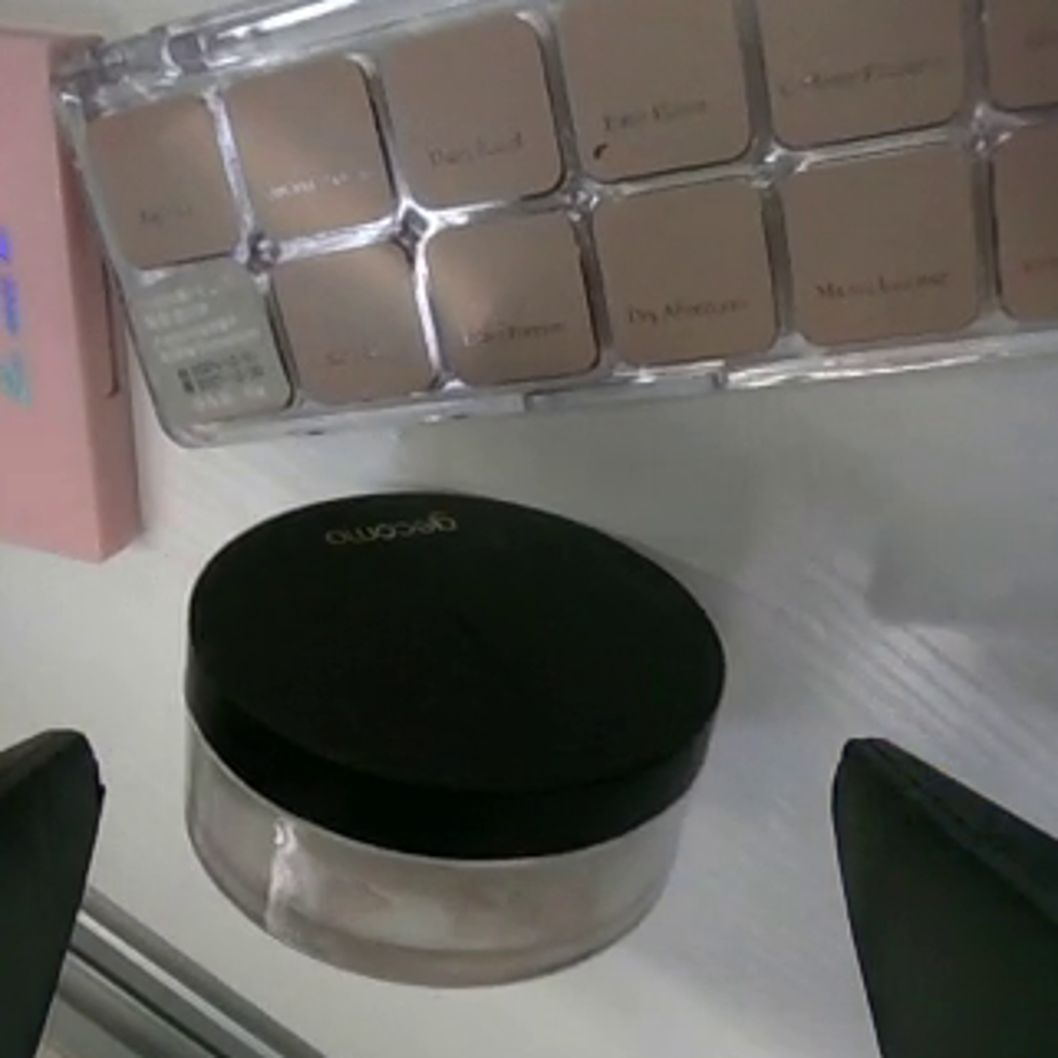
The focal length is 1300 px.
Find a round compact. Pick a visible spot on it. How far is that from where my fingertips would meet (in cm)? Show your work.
Where the fingertips would meet: pixel (459, 763), depth ~ 14.9 cm
Round compact: pixel (456, 697), depth ~ 13.8 cm
Forward = object depth - fingertip depth = 13.8 - 14.9 = -1.1 cm
Right of the fingertips ~ 0.0 cm
Down from the fingertips ~ -0.8 cm
Distance = sqrt(forward**2 + right**2 + down**2) = sqrt((-1.1)**2 + 0.0**2 + (-0.8)**2) = 1.4 cm
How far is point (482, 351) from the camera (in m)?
0.155
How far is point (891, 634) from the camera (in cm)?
16.4
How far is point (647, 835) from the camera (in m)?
0.140
